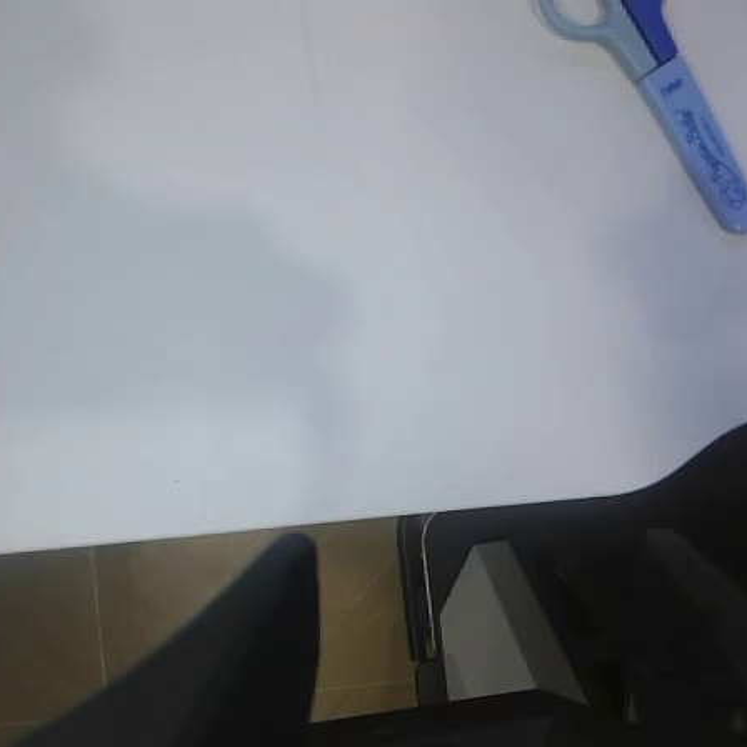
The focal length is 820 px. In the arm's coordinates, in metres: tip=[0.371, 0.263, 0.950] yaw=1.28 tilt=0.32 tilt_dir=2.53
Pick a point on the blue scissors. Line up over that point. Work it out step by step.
Blue scissors: pixel (667, 100)
Spot straight below the gripper: (417, 427)
Gap right in the picture: about 0.090 m
Gap up in the picture: about 0.120 m
Picture right, in the arm's axes = (cos(yaw), sin(yaw)) = (cos(1.28), sin(1.28)) = (0.287, 0.958)
Picture up, in the arm's axes = (-sin(yaw), cos(yaw)) = (-0.958, 0.287)
Move = gap right * picture right + gap up * picture up = 0.090 * (0.287, 0.958) + 0.120 * (-0.958, 0.287) = (-0.089, 0.121) m
Target = tip + move = (0.371, 0.263) + (-0.089, 0.121) = (0.282, 0.384) m
Length of the move = sqrt((-0.089)^2 + 0.121^2) = 0.150 m
Lined up to begin with (within 0.02 m)? 0.150 >= 0.02, so no
